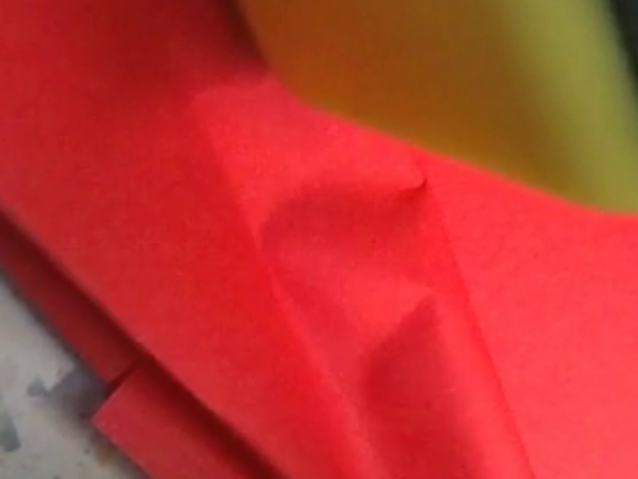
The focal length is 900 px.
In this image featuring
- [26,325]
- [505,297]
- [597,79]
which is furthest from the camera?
[505,297]

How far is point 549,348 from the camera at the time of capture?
0.337 feet

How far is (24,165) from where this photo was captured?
0.240 feet

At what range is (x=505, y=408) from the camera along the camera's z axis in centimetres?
9.8

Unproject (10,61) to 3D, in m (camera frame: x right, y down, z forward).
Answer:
(-0.024, -0.014, 0.073)

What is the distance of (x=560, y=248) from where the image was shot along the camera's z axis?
0.10 m

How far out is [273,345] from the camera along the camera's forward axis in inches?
3.25

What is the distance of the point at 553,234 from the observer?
0.10 meters

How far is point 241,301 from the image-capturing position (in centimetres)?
8.1

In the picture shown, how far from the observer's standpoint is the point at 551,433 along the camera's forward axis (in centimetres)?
10.3

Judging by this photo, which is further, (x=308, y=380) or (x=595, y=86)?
(x=308, y=380)

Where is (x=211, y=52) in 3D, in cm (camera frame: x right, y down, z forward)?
(-0.9, -1.6, 8.1)

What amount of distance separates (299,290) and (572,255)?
3.7 cm

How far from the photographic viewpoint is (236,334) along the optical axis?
0.265 feet

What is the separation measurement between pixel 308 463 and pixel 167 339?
0.02 meters

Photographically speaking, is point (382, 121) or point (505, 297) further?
point (505, 297)

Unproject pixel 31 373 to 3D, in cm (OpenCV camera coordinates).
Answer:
(-2.4, 1.1, 7.6)

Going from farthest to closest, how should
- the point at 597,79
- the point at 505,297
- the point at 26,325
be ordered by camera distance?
the point at 505,297, the point at 26,325, the point at 597,79

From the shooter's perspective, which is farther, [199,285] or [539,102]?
[199,285]
